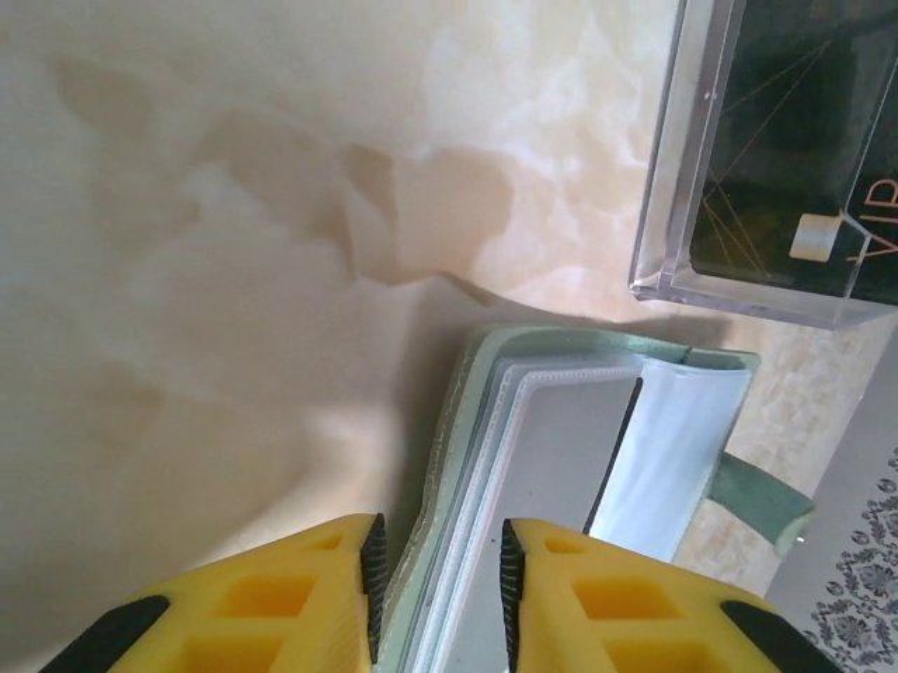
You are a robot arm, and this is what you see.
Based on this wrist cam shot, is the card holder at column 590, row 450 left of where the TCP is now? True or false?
false
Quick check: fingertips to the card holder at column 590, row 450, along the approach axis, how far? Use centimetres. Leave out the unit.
4.4
